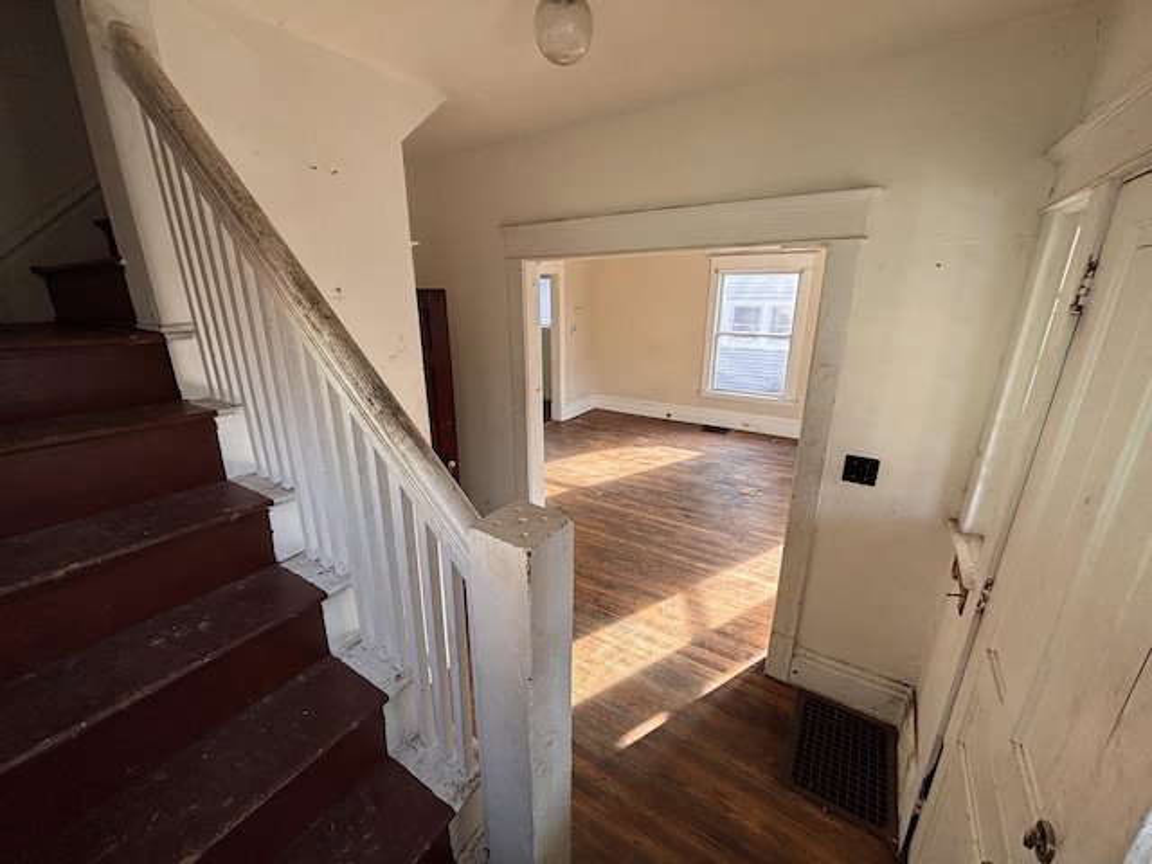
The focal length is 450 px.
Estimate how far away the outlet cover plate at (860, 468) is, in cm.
176.7
